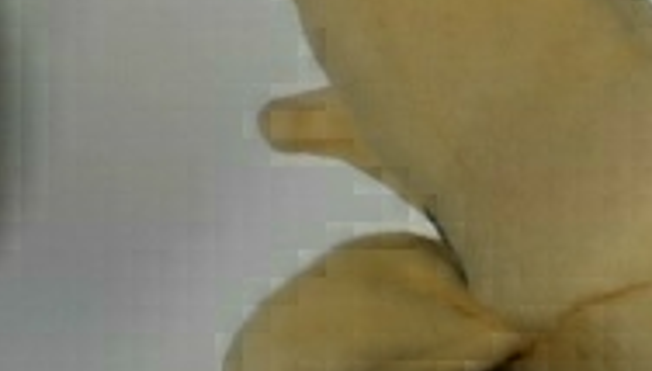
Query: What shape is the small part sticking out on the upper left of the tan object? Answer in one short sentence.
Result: It is a short, stubby nub with a rounded end.
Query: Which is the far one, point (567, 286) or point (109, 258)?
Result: Point (109, 258)
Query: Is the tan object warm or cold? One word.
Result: Unknown
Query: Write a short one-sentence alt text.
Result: A blurry close-up shows a smooth tan object with rounded parts against a plain grey background.
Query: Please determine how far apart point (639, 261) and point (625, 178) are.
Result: 1.2 centimeters
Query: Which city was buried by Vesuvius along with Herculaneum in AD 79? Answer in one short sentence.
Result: Pompeii was buried by the eruption of Vesuvius in AD 79.
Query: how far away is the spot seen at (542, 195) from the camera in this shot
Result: 15.3 centimeters
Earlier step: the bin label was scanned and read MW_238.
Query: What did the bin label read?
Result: It read MW_238.
